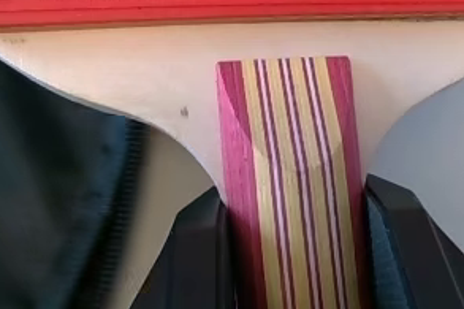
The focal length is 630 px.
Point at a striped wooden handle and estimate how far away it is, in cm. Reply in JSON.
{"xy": [287, 111], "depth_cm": 11.6}
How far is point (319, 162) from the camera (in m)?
0.115
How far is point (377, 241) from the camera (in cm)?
11.3
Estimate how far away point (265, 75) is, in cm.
11.8
